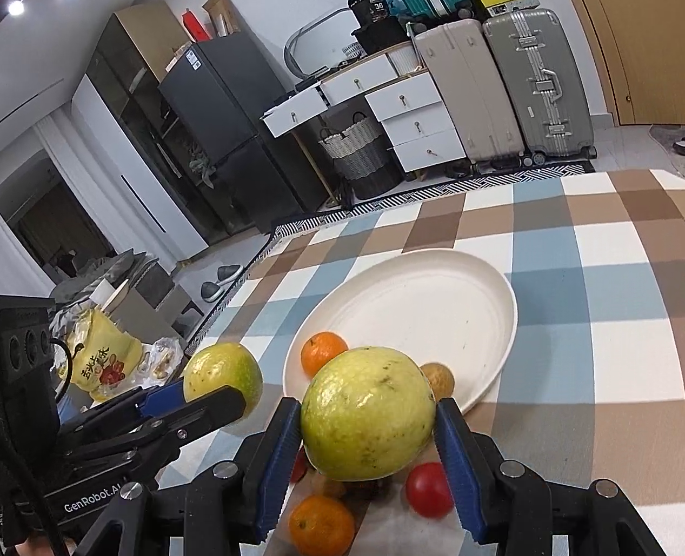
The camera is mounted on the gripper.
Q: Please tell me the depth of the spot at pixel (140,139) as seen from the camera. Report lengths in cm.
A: about 269.8 cm
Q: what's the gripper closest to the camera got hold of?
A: it's holding a round yellow-green fruit between its two fingers.
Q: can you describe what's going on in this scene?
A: a robot gripper is holding a fruit over a checkered tablecloth, next to a pale plate and some other small fruits, with another gripper off to the left. behind it is a room with a dark fridge, a white desk with drawers and a couple of upright suitcases.
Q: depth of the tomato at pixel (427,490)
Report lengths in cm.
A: about 16.1 cm
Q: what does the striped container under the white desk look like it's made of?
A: it looks like a woven basket, maybe rope or wicker.
